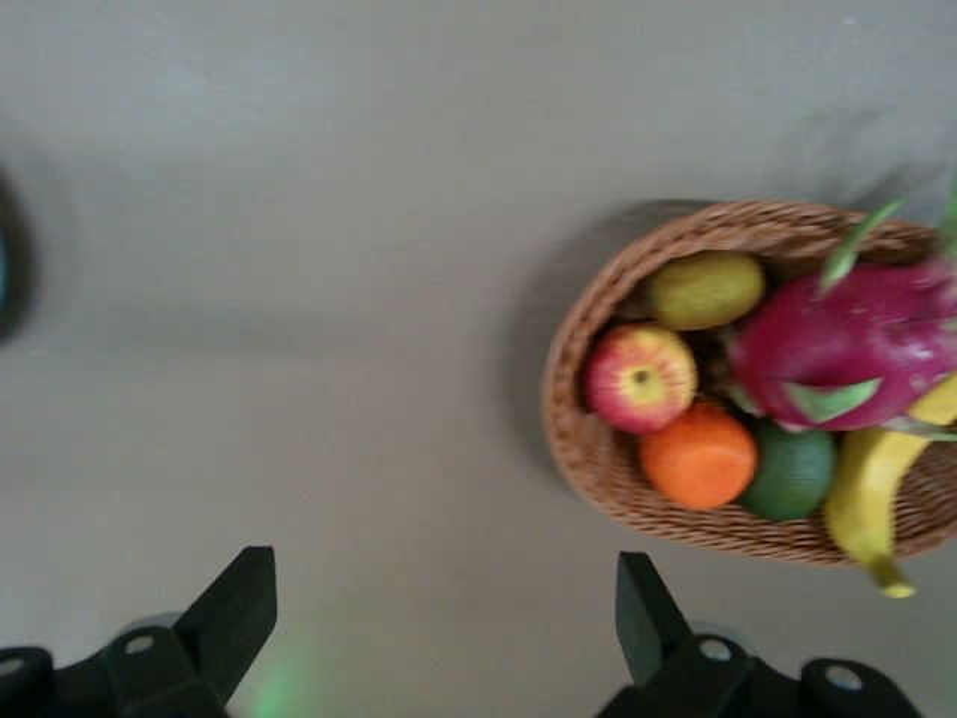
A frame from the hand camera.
In image pixels, stepping by dx = x of the apple at (640,377) minus x of the banana at (868,488) moves you which way, left or right?
Left
If this image were rotated a full 360 degrees, on which side of the banana at (868,488) would the apple at (640,377) be, right or left?
Left
